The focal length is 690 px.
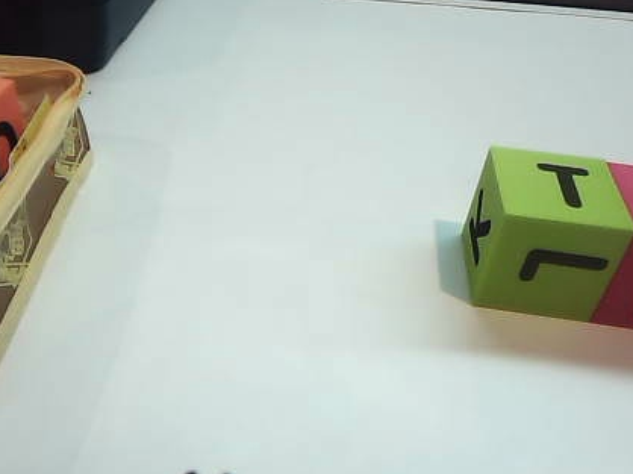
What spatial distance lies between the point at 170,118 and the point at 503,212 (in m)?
0.210

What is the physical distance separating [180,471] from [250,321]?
0.235 feet

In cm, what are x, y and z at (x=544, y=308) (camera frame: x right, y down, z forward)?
(9.6, 3.0, 30.0)

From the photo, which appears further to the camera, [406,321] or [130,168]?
[130,168]

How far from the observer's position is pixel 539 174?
29.6cm

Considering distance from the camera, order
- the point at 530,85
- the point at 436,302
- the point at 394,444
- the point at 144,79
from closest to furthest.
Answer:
the point at 394,444, the point at 436,302, the point at 144,79, the point at 530,85

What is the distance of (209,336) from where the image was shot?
273 mm

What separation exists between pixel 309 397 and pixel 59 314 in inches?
4.20

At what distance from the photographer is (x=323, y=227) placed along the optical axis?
0.335m

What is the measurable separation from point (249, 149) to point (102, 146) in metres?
0.081

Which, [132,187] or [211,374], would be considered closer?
[211,374]

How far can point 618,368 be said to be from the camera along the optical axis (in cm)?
28.6

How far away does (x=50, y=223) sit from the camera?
12.01 inches

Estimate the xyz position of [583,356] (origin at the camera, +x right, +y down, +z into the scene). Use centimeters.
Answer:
(10.8, 4.8, 28.8)

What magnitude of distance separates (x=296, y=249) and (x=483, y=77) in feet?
0.775

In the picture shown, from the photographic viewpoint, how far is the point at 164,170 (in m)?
0.358

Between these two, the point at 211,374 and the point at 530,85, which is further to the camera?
the point at 530,85

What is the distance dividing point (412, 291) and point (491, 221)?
46mm

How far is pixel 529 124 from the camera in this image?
438 mm

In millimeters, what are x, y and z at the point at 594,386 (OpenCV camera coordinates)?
(107, 58, 277)

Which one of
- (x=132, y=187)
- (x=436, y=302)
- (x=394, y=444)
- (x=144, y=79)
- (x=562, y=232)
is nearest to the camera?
(x=394, y=444)

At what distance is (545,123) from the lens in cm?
44.0

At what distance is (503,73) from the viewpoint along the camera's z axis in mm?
493
